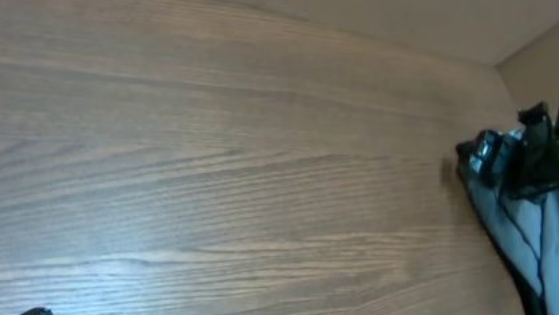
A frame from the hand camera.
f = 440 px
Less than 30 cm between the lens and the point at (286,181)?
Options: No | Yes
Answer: No
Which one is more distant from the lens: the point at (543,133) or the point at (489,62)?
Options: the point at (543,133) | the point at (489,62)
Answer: the point at (489,62)
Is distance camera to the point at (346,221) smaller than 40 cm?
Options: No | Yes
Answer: No
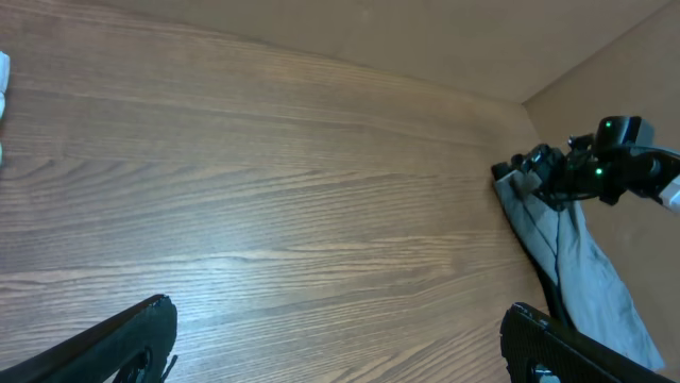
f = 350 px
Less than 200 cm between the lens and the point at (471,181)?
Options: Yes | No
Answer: Yes
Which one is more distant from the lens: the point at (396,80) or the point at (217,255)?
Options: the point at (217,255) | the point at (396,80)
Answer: the point at (396,80)
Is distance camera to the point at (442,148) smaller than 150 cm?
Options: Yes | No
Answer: Yes
